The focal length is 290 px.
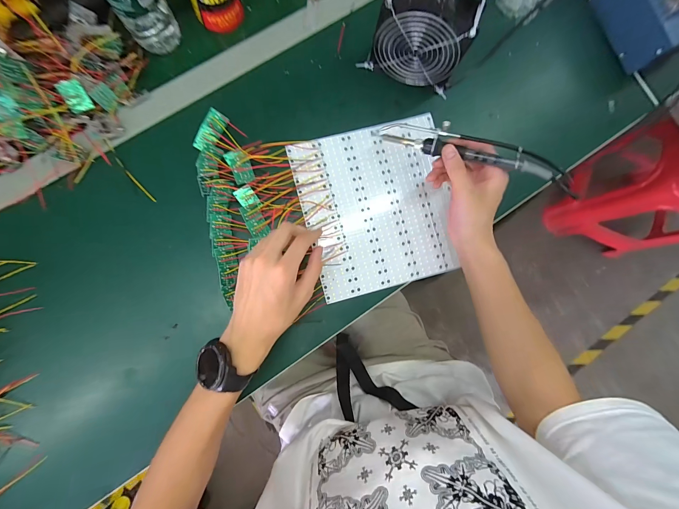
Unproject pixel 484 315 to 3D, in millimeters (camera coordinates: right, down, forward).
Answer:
(199, 83, 399)

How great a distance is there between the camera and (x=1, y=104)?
35.1 cm

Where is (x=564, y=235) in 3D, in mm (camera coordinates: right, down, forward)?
(936, -79, 1208)

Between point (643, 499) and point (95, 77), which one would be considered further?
point (95, 77)

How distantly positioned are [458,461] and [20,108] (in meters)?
0.65

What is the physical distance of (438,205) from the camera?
0.44 metres

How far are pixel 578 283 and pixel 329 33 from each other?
138.3cm

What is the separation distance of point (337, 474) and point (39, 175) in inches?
21.53

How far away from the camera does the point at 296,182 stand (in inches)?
16.77

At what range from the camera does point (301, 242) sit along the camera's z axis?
1.064 ft

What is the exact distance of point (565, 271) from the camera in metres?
1.23

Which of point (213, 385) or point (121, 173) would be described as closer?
point (213, 385)

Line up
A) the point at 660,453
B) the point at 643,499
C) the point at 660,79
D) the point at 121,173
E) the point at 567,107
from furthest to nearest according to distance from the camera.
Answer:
the point at 567,107
the point at 660,79
the point at 121,173
the point at 660,453
the point at 643,499

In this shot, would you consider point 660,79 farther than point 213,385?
Yes

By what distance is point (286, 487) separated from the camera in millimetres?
338

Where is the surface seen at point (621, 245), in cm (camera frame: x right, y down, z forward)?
(117.6, -3.8, 121.1)

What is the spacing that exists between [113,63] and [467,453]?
671 mm

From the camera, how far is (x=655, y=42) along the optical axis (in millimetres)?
432

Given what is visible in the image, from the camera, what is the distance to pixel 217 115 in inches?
16.14

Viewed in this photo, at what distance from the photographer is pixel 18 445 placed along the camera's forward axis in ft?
1.25

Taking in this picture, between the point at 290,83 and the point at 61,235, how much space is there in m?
0.39

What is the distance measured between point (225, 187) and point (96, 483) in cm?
47.2

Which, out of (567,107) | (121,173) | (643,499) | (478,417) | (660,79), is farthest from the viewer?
(567,107)
